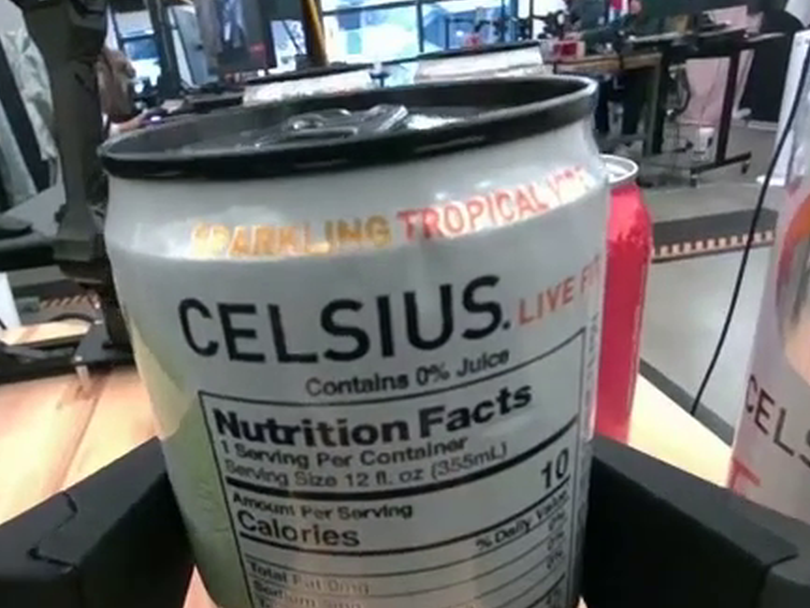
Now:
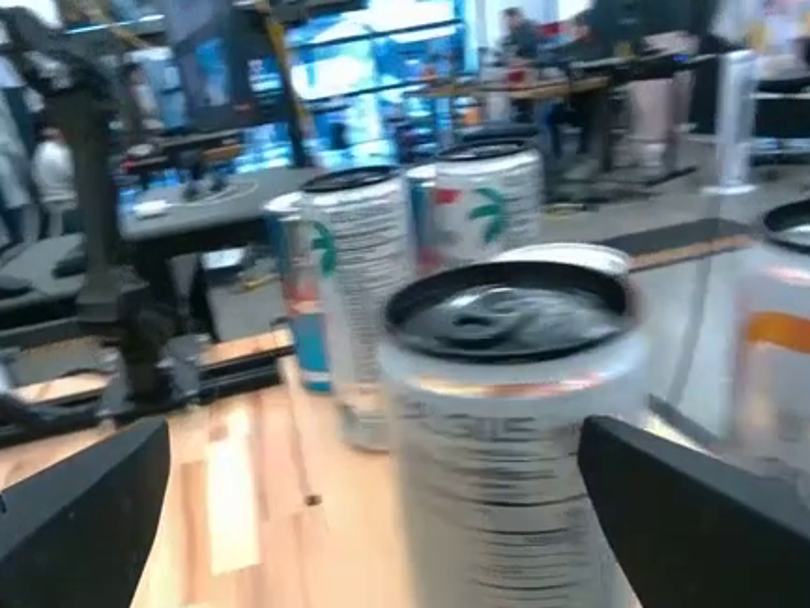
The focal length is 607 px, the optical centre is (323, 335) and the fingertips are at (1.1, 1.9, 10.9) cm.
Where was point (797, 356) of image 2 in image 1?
out of view
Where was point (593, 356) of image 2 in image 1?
[480, 162]
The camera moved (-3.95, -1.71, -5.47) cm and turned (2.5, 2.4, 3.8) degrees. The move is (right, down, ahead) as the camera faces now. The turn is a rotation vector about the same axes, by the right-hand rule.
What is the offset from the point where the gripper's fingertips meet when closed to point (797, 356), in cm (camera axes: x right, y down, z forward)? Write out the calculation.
Same point in image 1: out of view, so can't triangulate
Depth ≈ 13.5 cm
Right of the camera ≈ 10.7 cm
Down from the camera ≈ 0.5 cm
Offset = (right, down, depth) - fingertips = (10.7, 0.5, 13.5) - (1.1, 1.9, 10.9) = (9.6, -1.4, 2.6) cm
Is that point where the fingertips would close? no
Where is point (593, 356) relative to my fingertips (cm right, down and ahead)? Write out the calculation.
Same point in image 1: (480, 162)
Lens distortion: small
With the camera's turn undone = (480, 162) rotated by (-2.5, -2.4, -3.8) degrees = (441, 183)
Shift in y = 183 - 356 = -173 px
Pixels from centre = 183 - 335 = -152 px
Depth = (focal length · move down - pixels from centre · move ahead) / shift = (607 · (-1.71) - (-152) · (-5.47)) / (-173) = (-1037.97 - 831.44) / (-173) = -1869.41 / (-173) = 10.8 cm
Right of the camera = (x - centre x) · depth / focal length = (593 - 323) · 10.8 / 607 = 4.8 cm
Down from the camera = (y - centre y) · depth / focal length = (356 - 335) · 10.8 / 607 = 0.4 cm
Offset = (right, down, depth) - fingertips = (4.8, 0.4, 10.8) - (1.1, 1.9, 10.9) = (3.7, -1.5, -0.1) cm
Is that point where the fingertips would close? maybe
